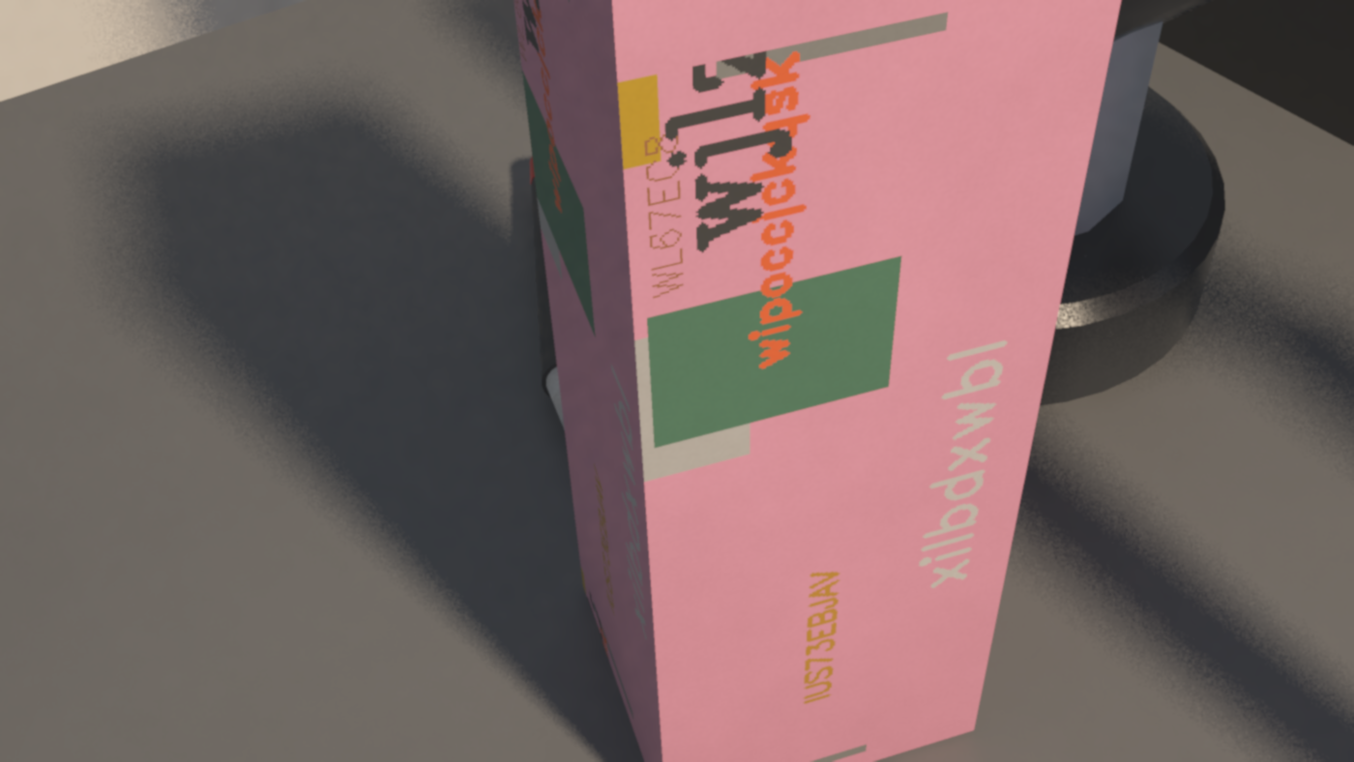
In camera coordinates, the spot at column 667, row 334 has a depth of 22.6 cm.
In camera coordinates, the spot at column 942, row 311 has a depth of 24.1 cm.
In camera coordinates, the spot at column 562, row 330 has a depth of 29.5 cm.
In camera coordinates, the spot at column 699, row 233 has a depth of 21.4 cm.
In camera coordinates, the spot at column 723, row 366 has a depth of 23.4 cm.
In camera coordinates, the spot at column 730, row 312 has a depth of 22.7 cm.
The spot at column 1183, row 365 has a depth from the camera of 41.3 cm.
